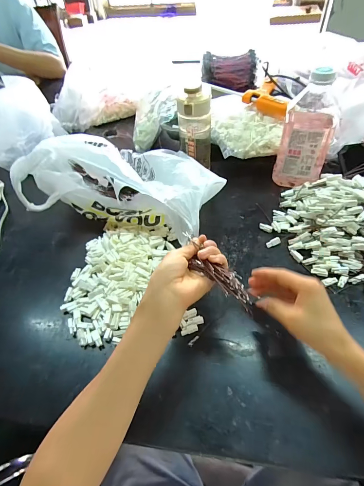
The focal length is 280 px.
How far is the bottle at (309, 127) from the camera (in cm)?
55.0
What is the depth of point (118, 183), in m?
0.475
